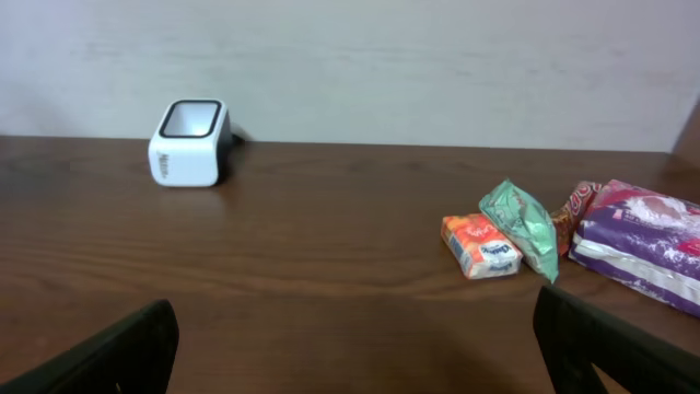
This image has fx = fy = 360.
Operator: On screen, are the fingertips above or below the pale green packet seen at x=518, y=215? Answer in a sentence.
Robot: The fingertips appear below the pale green packet seen at x=518, y=215 in the picture.
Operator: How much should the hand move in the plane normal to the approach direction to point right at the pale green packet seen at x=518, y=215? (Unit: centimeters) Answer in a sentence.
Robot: The alignment correction needed for the pale green packet seen at x=518, y=215 in the gripper frame is 17.0cm right and 9.3cm down.
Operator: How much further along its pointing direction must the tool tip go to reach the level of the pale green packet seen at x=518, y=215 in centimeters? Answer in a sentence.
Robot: The gripper's remaining advance to be level with the pale green packet seen at x=518, y=215 is 24.2cm.
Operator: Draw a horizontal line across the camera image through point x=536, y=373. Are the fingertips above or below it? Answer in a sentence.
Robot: In the camera image, the fingertips are above point x=536, y=373.
